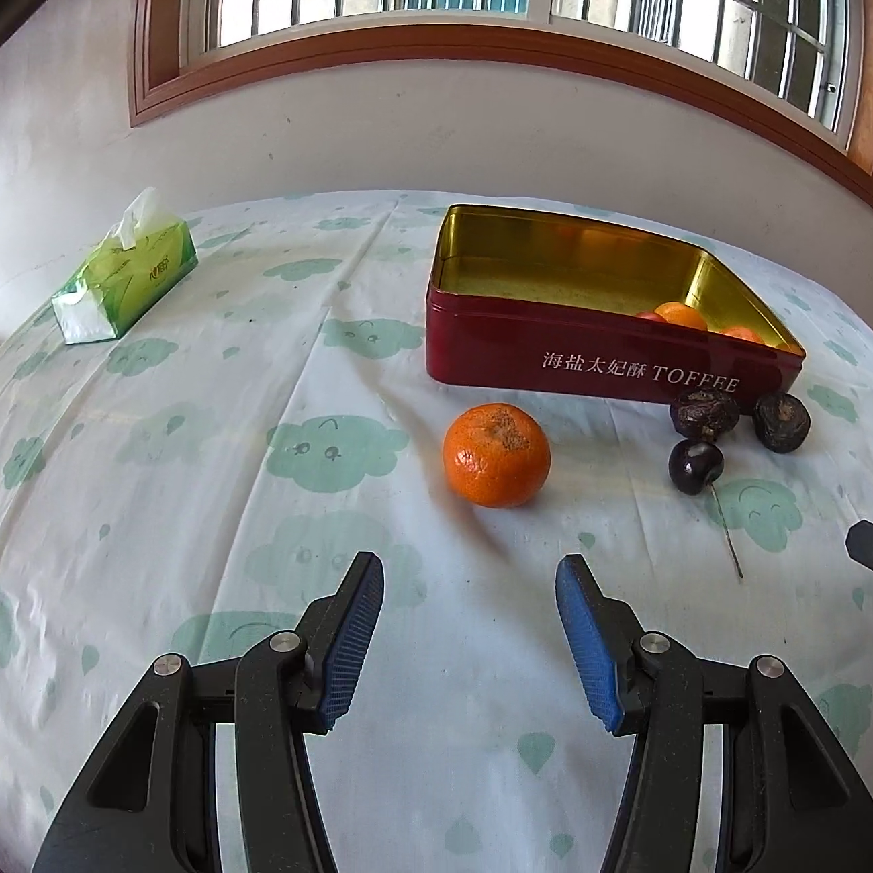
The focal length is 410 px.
The dark wrinkled fruit at column 780, row 416 lies at roughly 0.19 m from the camera.
The camera is separated from the orange at column 497, row 452 by 0.15 m.
In reality, the orange at column 497, row 452 is 0.04 m wide.
In camera coordinates, the green tissue pack has a depth of 0.25 m.
Taking depth into account, the orange at column 497, row 452 and the green tissue pack at column 146, row 252 are 0.36 m apart.
